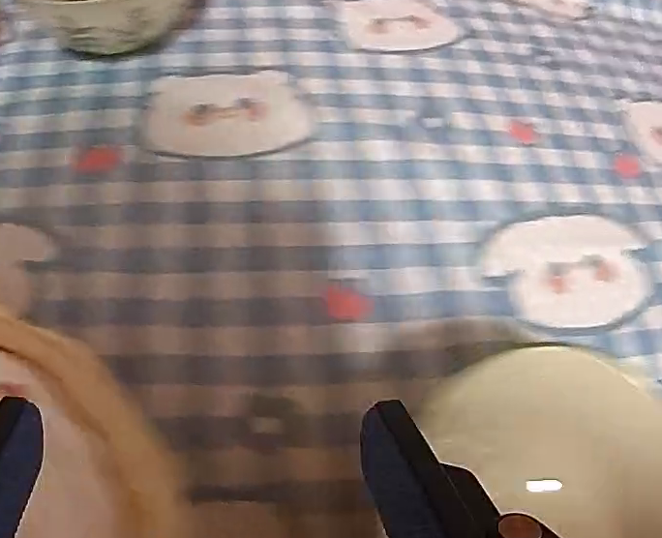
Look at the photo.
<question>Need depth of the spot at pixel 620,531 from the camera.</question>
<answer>19.8 cm</answer>
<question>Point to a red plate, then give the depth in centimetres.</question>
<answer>not in the image</answer>
